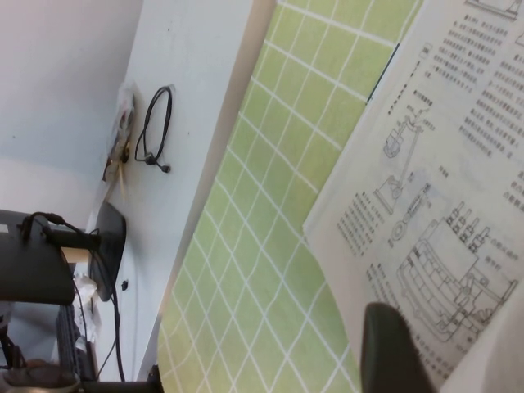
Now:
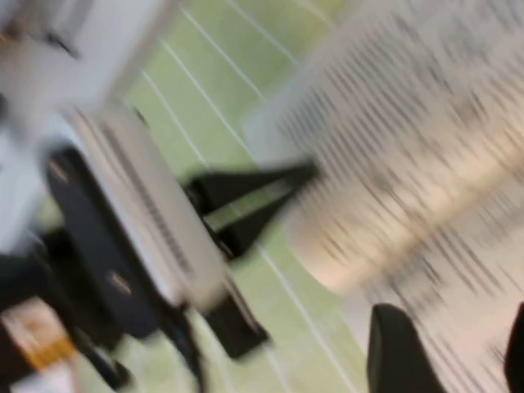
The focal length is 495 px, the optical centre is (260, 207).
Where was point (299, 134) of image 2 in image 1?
[355, 232]
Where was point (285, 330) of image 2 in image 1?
out of view
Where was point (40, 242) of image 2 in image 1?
moved
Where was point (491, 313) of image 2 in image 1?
out of view
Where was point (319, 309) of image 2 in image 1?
out of view
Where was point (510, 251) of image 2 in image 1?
out of view
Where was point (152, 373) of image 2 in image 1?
out of view
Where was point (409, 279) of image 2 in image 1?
out of view
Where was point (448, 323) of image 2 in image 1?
out of view
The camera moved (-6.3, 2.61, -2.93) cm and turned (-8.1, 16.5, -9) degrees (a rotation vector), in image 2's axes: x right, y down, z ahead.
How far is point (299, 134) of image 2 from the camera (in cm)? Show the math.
Match in image 1: (355, 232)
Lens distortion: small
Corrected for the turn = (355, 232) rotated by (8.1, -16.5, 9) degrees = (212, 165)
Shift in x = 212 - 299 = -87 px
Pixels from centre = 212 - 260 = -48 px
Depth = (focal length * move right - pixels from centre * move ahead) / shift = (495 * (-6.3) - (-48) * (-2.93)) / (-87) = (-3118.5 - 140.64) / (-87) = -3259.14 / (-87) = 37.5 cm
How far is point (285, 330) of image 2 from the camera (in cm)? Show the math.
Match in image 1: out of view, so can't triangulate
Depth ~ 34.9 cm
